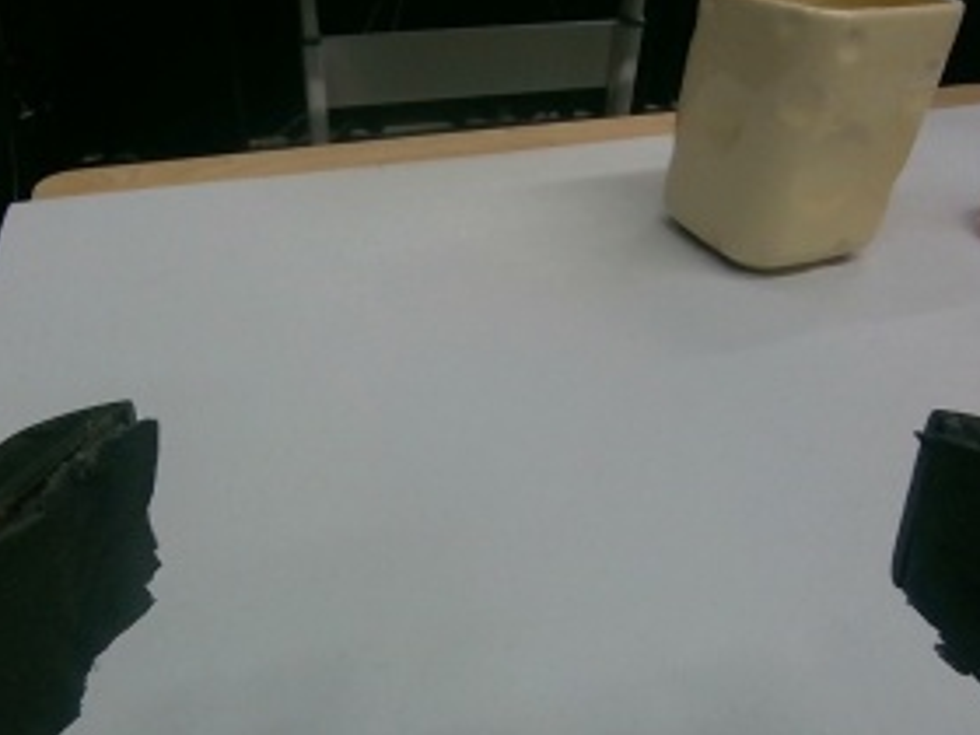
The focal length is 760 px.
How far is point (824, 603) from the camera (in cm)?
20.5
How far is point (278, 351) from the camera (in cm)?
29.2
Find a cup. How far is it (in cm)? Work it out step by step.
Pixel: (806, 120)
Edge pixels: (682, 96), (911, 145)
Apparent span = sqrt((911 - 682)^2 + (145 - 96)^2) = 234 px
Real span: about 9.8 cm
Distance = focal length * real span / apparent span = 760 * 9.8 / 234 = 31.8 cm
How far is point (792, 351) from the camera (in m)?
0.300
